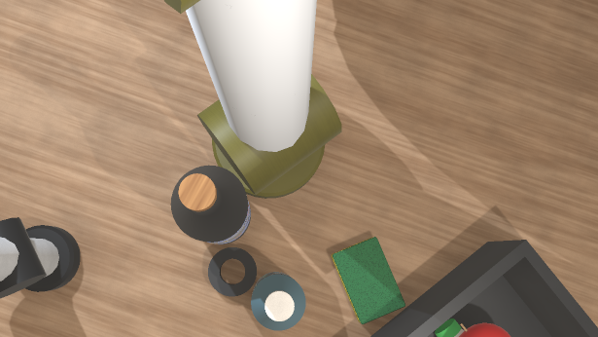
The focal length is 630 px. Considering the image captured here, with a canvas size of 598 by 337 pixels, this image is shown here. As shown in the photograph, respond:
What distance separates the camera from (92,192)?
0.80m

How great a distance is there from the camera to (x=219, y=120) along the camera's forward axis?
639 mm

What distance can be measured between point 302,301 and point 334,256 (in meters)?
0.12

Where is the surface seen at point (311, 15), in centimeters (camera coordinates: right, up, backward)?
(0.8, 9.5, -39.0)

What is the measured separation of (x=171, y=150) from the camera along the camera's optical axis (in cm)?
81.2

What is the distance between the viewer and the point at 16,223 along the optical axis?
644mm

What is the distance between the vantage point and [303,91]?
1.686 ft

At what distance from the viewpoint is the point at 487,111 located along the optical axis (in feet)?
2.76

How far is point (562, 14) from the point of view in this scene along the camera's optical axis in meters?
0.87

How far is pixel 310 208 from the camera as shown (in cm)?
81.2

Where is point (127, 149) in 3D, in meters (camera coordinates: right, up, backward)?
(-0.223, 0.025, -0.809)

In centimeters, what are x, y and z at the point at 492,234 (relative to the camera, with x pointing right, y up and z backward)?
(24.9, -8.5, -82.1)

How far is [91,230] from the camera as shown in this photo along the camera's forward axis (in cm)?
79.2
